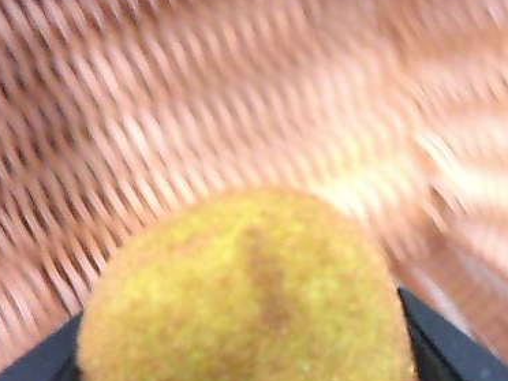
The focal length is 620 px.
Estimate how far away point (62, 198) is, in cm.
20.3
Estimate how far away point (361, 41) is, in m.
0.192
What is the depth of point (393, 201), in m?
0.205
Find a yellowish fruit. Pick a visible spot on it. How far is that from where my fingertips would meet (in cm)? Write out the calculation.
Where the fingertips would meet: at (262, 308), depth ≈ 12.3 cm
Yellowish fruit: at (250, 343), depth ≈ 8.1 cm
Ahead = object depth - fingertip depth = 8.1 - 12.3 = -4.2 cm
Right of the fingertips ≈ -0.2 cm
Down from the fingertips ≈ -0.6 cm
Total distance = √(ahead² + right² + down²) = √((-4.2)² + (-0.2)² + (-0.6)²) = 4.2 cm
